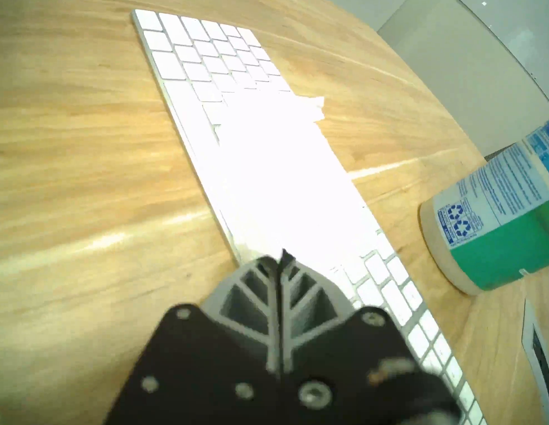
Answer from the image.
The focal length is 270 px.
[request] distance from camera to the wipe seen at (x=282, y=166) in cm? A rough figure will do.
[reply] 17 centimeters.
[request] Determine whether pixel (x=402, y=133) is located at a distance greater than 20 centimeters from the camera. Write 1 for yes and 0 for no.
[reply] 1
[request] camera to pixel (x=286, y=227) distance pls
Answer in cm. A rough figure will do.
[reply] 15 centimeters.
[request] Pixel (x=446, y=0) vs pixel (x=331, y=138), which is nearer the lens?
[reply] Pixel (x=331, y=138).
[request] which of pixel (x=116, y=2) and pixel (x=66, y=263) does the camera see from farther away
[reply] Pixel (x=116, y=2).
[request] Work out how far pixel (x=95, y=267) is from the camera's viewpoint. Answer in cm. A rough figure will do.
[reply] 9 centimeters.
